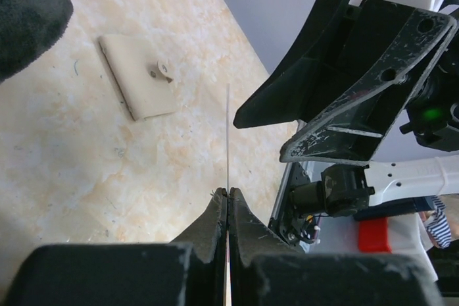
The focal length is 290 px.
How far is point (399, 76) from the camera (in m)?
0.17
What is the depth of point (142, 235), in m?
0.31
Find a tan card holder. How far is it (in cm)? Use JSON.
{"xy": [139, 76], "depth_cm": 34.3}
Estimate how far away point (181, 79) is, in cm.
42.6
